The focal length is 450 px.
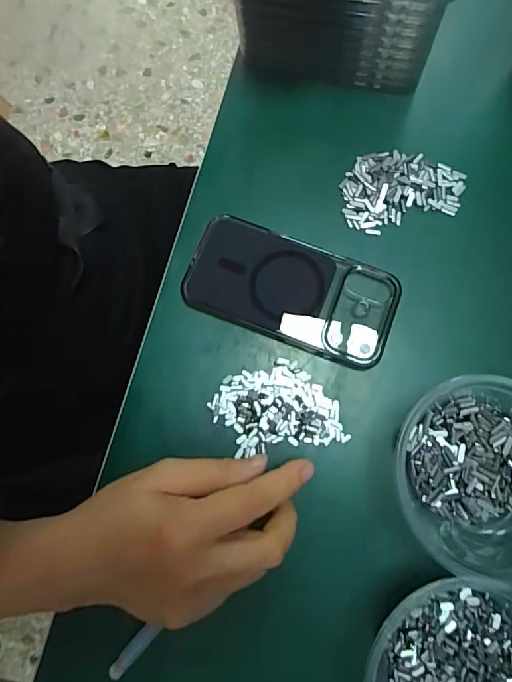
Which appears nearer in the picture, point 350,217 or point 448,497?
point 448,497

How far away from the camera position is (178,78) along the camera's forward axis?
1219 millimetres

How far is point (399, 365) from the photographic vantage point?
0.36 m

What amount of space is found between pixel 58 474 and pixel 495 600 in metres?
0.37

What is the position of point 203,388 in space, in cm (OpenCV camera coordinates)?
(-3.5, 3.2, 32.4)

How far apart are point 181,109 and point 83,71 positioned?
0.988 feet

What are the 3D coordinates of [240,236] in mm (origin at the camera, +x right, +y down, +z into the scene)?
(-11, -78, 329)

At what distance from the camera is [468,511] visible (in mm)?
288

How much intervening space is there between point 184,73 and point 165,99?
9.2 centimetres

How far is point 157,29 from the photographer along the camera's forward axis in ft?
4.02

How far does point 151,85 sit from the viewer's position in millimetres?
1225

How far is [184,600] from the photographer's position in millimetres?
247

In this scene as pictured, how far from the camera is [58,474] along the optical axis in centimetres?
45.5

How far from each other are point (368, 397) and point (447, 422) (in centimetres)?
5.9

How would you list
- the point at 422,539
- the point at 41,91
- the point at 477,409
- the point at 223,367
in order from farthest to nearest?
the point at 41,91 → the point at 223,367 → the point at 477,409 → the point at 422,539

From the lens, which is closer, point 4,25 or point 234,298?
point 234,298

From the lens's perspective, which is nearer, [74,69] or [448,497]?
[448,497]

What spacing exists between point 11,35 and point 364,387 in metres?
1.51

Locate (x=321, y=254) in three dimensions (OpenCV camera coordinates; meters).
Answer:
(0.049, -0.065, 0.327)

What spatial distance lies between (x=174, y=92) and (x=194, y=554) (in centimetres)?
127.5

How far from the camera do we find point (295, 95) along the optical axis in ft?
1.18

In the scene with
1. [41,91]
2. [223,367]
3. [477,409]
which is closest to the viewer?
[477,409]

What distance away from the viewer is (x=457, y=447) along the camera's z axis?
0.29 metres
